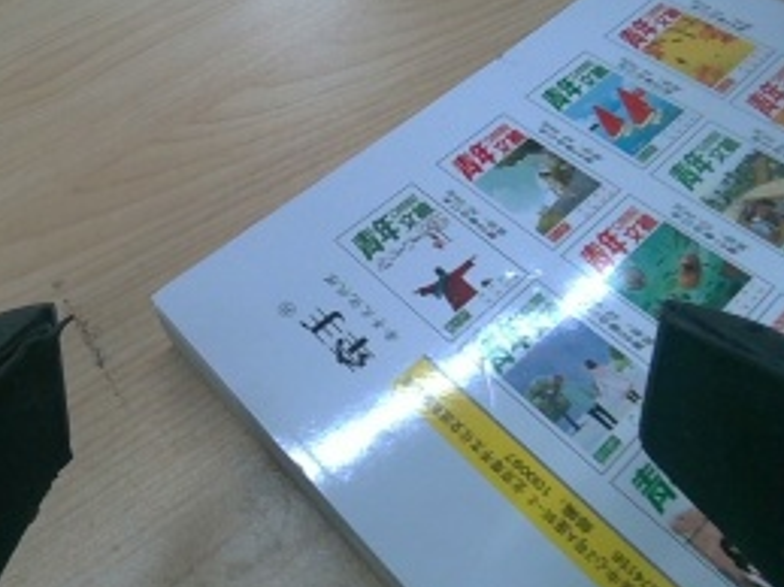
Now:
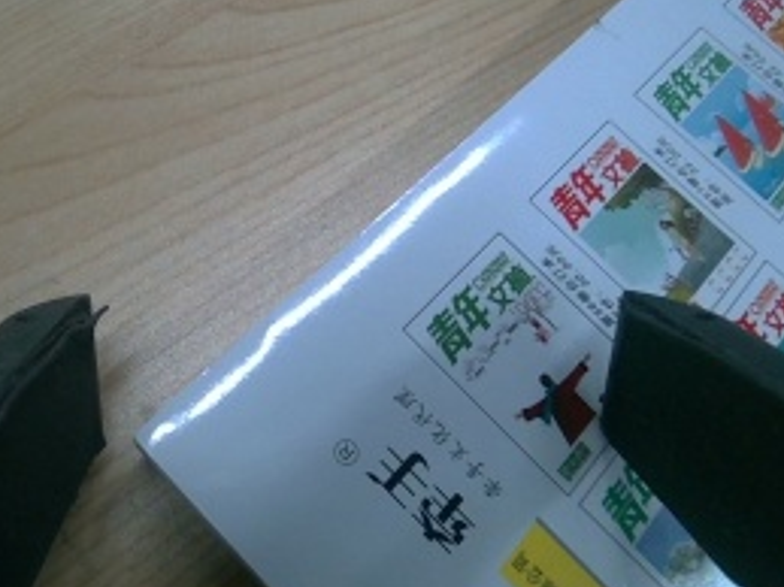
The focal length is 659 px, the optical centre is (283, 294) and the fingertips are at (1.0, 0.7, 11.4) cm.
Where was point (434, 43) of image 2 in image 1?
[398, 91]
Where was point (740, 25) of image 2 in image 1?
[617, 47]
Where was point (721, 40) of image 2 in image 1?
[601, 58]
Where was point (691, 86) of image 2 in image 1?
[573, 88]
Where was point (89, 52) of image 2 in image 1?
[161, 118]
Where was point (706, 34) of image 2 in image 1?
[589, 55]
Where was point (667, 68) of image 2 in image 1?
[554, 78]
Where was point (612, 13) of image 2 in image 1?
[513, 50]
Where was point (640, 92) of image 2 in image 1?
[530, 95]
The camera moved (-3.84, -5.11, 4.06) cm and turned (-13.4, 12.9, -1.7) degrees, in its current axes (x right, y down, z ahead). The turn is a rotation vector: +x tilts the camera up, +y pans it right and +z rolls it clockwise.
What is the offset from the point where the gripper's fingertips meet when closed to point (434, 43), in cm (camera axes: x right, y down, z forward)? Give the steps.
Same point in image 1: (398, 91)
Lens distortion: small
With the camera's turn undone = (398, 91) rotated by (13.4, -12.9, 1.7) degrees = (261, -88)
Shift in x = 261 - 434 = -173 px
Pixels from centre = 261 - 283 = -22 px
Depth = (focal length · move right - pixels from centre · move ahead) / shift = (659 · (-3.84) - (-22) · 4.06) / (-173) = (-2530.56 - (-89.32)) / (-173) = -2441.24 / (-173) = 14.1 cm
Right of the camera = (x - centre x) · depth / focal length = (434 - 283) · 14.1 / 659 = 3.2 cm
Down from the camera = (y - centre y) · depth / focal length = (43 - 294) · 14.1 / 659 = -5.4 cm
Offset = (right, down, depth) - fingertips = (3.2, -5.4, 14.1) - (1.0, 0.7, 11.4) = (2.2, -6.1, 2.7) cm
Is that point where the fingertips would close? no
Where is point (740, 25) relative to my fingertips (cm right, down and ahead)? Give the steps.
Same point in image 1: (617, 47)
Lens distortion: small
With the camera's turn undone = (617, 47) rotated by (13.4, -12.9, 1.7) degrees = (483, -108)
Shift in x = 483 - 740 = -257 px
Pixels from centre = 483 - 283 = 200 px
Depth = (focal length · move right - pixels from centre · move ahead) / shift = (659 · (-3.84) - 200 · 4.06) / (-257) = (-2530.56 - 812) / (-257) = -3342.56 / (-257) = 13.0 cm
Right of the camera = (x - centre x) · depth / focal length = (740 - 283) · 13.0 / 659 = 9.0 cm
Down from the camera = (y - centre y) · depth / focal length = (25 - 294) · 13.0 / 659 = -5.3 cm
Offset = (right, down, depth) - fingertips = (9.0, -5.3, 13.0) - (1.0, 0.7, 11.4) = (8.0, -6.0, 1.6) cm
Is that point where the fingertips would close? no
